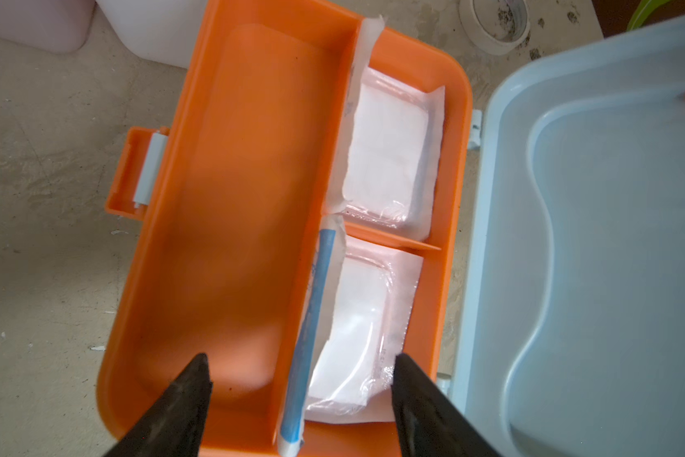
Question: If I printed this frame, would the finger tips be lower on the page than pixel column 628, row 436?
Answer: no

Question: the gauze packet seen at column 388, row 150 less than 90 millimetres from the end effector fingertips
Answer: no

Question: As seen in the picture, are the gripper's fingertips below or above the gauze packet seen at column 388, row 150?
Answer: below

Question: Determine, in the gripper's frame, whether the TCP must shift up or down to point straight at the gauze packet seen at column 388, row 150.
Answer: up

